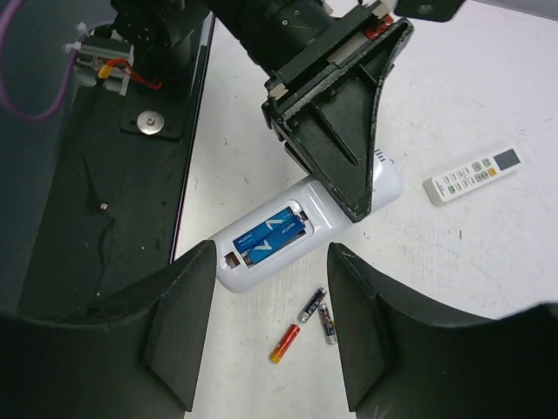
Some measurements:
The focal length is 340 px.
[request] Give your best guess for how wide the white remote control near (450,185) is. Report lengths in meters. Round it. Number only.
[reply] 0.03
